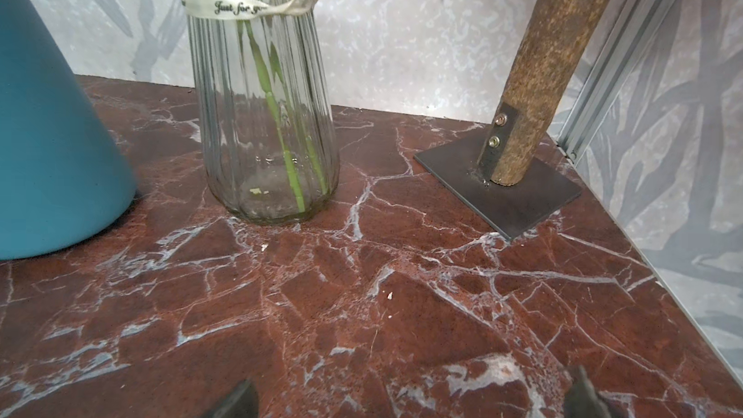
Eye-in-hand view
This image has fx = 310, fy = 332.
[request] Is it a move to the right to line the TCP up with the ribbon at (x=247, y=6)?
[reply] no
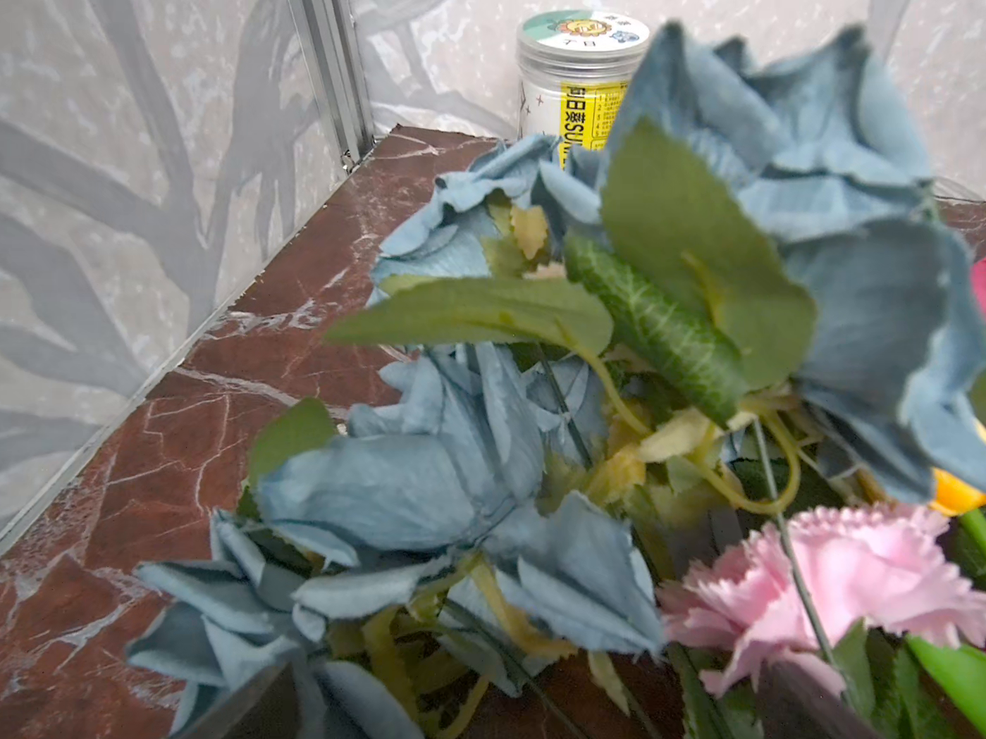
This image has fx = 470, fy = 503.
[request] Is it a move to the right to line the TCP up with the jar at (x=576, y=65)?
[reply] yes
